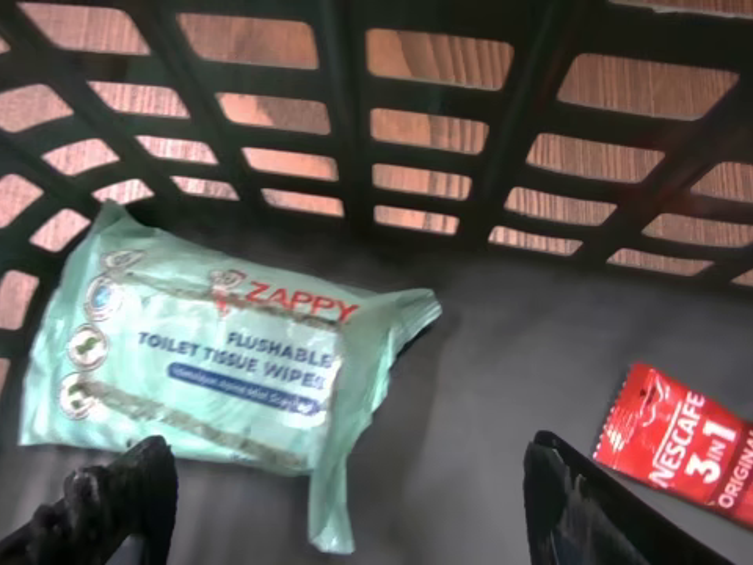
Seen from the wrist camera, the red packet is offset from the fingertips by 4.1 in to the right.
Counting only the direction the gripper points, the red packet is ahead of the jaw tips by 1.7 in.
